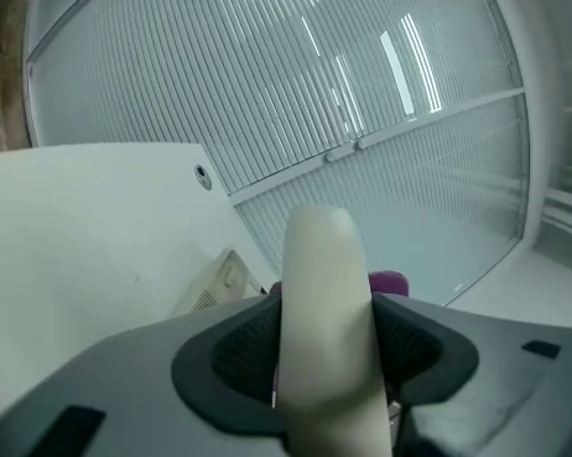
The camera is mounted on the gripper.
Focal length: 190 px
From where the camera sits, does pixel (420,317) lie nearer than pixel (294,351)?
yes
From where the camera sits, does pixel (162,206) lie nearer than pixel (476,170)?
yes
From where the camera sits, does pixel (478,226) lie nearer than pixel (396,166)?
no
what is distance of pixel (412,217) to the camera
approx. 24.8 in
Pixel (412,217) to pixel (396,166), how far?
approx. 9.0 in
